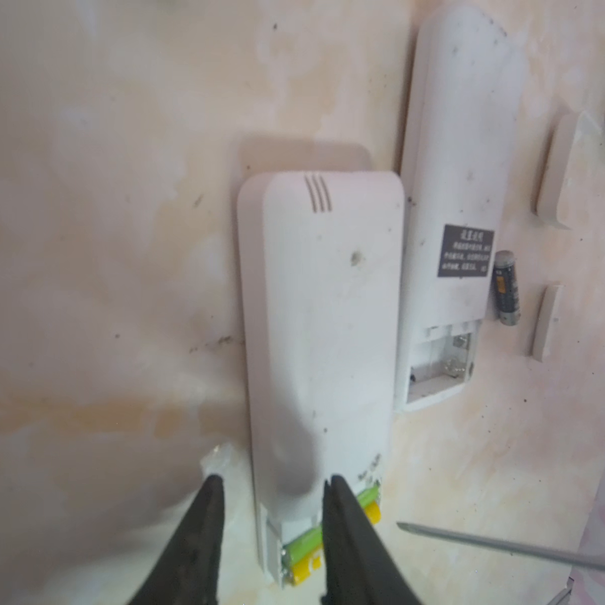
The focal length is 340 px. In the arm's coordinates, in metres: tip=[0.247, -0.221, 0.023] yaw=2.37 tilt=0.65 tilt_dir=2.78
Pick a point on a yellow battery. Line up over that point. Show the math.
Yellow battery: pixel (302, 571)
Where the gripper would land: (265, 493)
Gap right in the image ≈ 0.010 m
Gap up in the image ≈ -0.028 m
Image right, in the arm's axes = (cos(yaw), sin(yaw)) = (cos(2.37), sin(2.37)) = (-0.717, 0.697)
Image up, in the arm's axes = (-sin(yaw), cos(yaw)) = (-0.697, -0.717)
Move = gap right × image right + gap up × image up = 0.010 × (-0.717, 0.697) + (-0.028) × (-0.697, -0.717) = (0.012, 0.027) m
Target = tip + move = (0.247, -0.221) + (0.012, 0.027) = (0.259, -0.194) m
Distance to move = √(0.012² + 0.027²) = 0.030 m
Lined up before moving (within 0.02 m)? 0.030 ≥ 0.02, so no
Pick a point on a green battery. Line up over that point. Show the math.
Green battery: pixel (305, 540)
Where the gripper would land: (265, 493)
Gap right in the image ≈ 0.012 m
Gap up in the image ≈ -0.019 m
Image right, in the arm's axes = (cos(yaw), sin(yaw)) = (cos(2.37), sin(2.37)) = (-0.717, 0.697)
Image up, in the arm's axes = (-sin(yaw), cos(yaw)) = (-0.697, -0.717)
Move = gap right × image right + gap up × image up = 0.012 × (-0.717, 0.697) + (-0.019) × (-0.697, -0.717) = (0.005, 0.022) m
Target = tip + move = (0.247, -0.221) + (0.005, 0.022) = (0.252, -0.199) m
Distance to move = √(0.005² + 0.022²) = 0.023 m
Lined up before moving (within 0.02 m)? 0.023 ≥ 0.02, so no
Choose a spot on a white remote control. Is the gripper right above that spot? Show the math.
White remote control: pixel (320, 324)
Where the gripper would land: (265, 493)
Gap right in the image ≈ 0.013 m
Gap up in the image ≈ 0.046 m
Image right, in the arm's axes = (cos(yaw), sin(yaw)) = (cos(2.37), sin(2.37)) = (-0.717, 0.697)
Image up, in the arm's axes = (-sin(yaw), cos(yaw)) = (-0.697, -0.717)
Move = gap right × image right + gap up × image up = 0.013 × (-0.717, 0.697) + 0.046 × (-0.697, -0.717) = (-0.041, -0.024) m
Target = tip + move = (0.247, -0.221) + (-0.041, -0.024) = (0.206, -0.245) m
Distance to move = √((-0.041)² + (-0.024)²) = 0.048 m
Lined up (within 0.02 m)? 0.048 ≥ 0.02, so no
